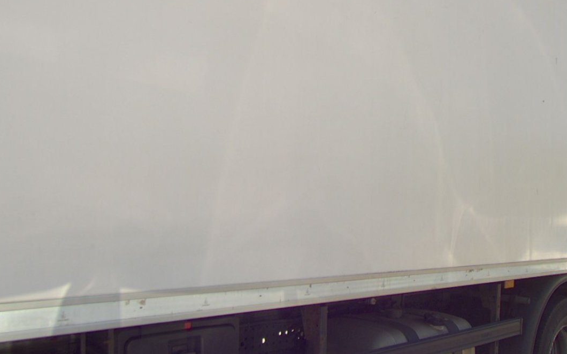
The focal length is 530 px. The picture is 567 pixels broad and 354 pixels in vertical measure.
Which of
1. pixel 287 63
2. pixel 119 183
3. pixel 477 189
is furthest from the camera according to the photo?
pixel 477 189

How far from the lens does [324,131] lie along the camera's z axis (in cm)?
212

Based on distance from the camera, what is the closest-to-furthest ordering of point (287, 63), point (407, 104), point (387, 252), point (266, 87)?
point (266, 87), point (287, 63), point (387, 252), point (407, 104)

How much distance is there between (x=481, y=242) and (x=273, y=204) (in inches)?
58.5

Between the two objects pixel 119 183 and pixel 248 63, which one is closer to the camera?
pixel 119 183

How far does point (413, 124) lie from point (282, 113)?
93 centimetres

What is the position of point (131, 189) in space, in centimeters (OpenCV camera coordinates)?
(-43, 3, 151)

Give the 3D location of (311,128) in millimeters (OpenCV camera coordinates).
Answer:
(114, -188, 2167)

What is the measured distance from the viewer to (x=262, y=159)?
5.97ft

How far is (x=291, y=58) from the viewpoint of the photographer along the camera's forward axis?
1954mm

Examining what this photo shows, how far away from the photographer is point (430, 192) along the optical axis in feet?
8.79

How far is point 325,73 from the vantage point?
2084mm

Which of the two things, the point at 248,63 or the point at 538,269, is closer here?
the point at 248,63

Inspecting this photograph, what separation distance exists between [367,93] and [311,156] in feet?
1.48

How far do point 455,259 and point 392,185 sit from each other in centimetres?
59

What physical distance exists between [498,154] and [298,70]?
1654mm

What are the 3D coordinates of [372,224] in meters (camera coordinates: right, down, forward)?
(0.38, 0.20, 2.24)

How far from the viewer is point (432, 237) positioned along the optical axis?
2663 mm

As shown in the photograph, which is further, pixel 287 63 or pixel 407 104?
pixel 407 104

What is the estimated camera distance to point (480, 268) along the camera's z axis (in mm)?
2958

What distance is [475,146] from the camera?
2.96 metres

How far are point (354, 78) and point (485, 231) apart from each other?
1.26 metres

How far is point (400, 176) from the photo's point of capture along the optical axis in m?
2.54
